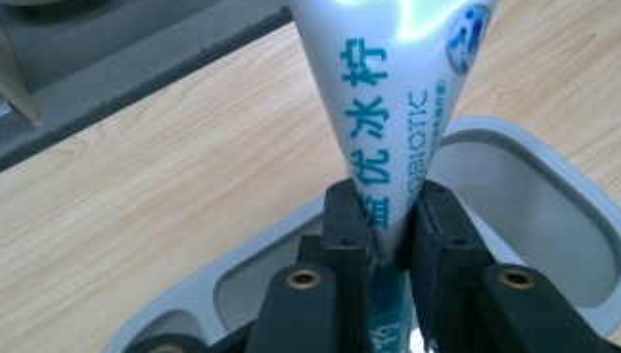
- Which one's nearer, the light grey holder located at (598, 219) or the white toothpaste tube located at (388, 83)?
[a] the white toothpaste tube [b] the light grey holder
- [a]
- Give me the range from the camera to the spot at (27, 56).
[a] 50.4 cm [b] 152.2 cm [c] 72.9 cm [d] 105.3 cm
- [b]
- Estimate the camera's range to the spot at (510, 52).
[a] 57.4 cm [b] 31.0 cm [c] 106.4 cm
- [b]
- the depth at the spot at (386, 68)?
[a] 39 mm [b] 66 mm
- [b]
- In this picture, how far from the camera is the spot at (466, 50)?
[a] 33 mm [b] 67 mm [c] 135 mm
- [b]
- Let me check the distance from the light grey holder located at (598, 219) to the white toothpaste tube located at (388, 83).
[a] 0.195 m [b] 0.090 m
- [b]
